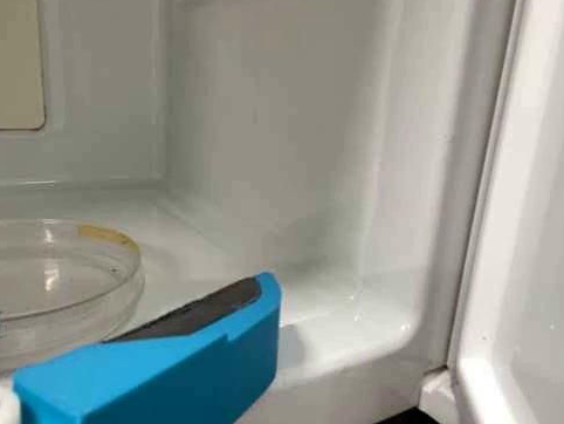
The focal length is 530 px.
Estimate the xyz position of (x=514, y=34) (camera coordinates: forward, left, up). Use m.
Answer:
(0.160, -0.069, 0.053)

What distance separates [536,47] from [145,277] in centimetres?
18.3

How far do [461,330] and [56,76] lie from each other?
300mm

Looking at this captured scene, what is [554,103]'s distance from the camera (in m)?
0.139

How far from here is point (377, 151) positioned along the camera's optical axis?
205 mm

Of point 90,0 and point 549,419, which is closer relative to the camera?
point 549,419

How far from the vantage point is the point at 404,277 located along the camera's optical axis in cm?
20.0

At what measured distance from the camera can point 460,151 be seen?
0.178 m

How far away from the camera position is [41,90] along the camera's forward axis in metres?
0.346

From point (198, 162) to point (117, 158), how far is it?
0.244 ft

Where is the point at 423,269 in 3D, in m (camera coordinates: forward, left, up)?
(0.193, -0.052, -0.021)

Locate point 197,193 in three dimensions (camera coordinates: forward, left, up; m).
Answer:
(0.352, 0.057, 0.012)

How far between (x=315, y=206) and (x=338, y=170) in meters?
0.024

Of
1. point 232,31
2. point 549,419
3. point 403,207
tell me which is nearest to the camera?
point 549,419

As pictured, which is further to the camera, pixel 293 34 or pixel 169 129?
pixel 169 129

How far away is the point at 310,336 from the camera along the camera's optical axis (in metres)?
0.193

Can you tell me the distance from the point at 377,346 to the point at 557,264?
73 mm

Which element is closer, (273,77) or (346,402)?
(346,402)

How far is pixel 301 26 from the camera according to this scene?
239 mm

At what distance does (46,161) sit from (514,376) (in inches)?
12.53

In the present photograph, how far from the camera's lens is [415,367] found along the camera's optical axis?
0.204m

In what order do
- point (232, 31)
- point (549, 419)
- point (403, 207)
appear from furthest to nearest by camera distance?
point (232, 31) → point (403, 207) → point (549, 419)

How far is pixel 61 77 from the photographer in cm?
34.9
